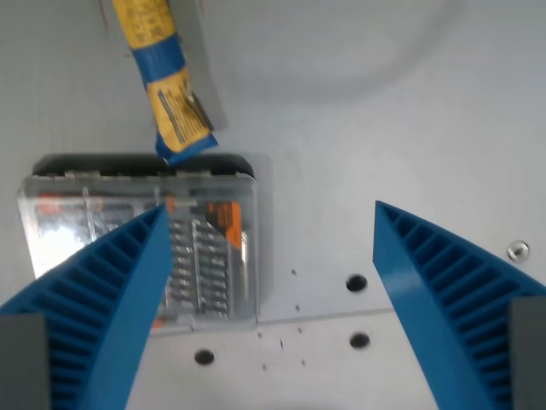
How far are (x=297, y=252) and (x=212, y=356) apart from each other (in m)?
0.130

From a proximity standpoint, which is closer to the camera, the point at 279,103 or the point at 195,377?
the point at 279,103

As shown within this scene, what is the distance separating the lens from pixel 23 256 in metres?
0.416

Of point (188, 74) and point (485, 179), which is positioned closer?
point (188, 74)

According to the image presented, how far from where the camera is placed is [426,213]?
16.22 inches

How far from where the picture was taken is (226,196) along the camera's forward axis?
0.377 m

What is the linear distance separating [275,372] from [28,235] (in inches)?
9.57

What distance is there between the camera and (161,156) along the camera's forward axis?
36.0 cm

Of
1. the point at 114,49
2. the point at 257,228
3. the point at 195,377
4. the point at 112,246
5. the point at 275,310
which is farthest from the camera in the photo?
the point at 195,377

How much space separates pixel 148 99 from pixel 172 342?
0.215 m

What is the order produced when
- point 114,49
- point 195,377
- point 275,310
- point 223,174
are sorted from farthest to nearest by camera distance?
point 195,377, point 275,310, point 223,174, point 114,49

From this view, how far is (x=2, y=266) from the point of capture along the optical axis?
420mm

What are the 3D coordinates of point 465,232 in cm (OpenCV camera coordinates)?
(15.4, 1.8, 42.1)

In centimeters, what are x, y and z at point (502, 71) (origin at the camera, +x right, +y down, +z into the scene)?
(15.9, -9.8, 36.5)

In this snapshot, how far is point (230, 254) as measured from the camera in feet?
1.298

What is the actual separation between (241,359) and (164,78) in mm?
262

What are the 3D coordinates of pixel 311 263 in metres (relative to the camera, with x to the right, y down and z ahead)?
(0.030, 0.044, 0.429)

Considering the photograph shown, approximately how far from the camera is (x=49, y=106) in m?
0.368

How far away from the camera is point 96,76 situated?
0.360 m

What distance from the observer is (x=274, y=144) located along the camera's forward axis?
38.4 cm

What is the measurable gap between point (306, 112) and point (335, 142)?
0.104 ft

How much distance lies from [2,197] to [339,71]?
0.270 meters

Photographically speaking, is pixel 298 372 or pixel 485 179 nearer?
pixel 485 179
